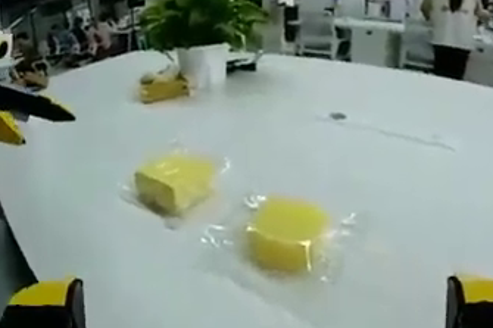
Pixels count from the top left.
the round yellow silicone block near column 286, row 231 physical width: 0.072 m
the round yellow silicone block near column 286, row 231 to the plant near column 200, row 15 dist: 0.659 m
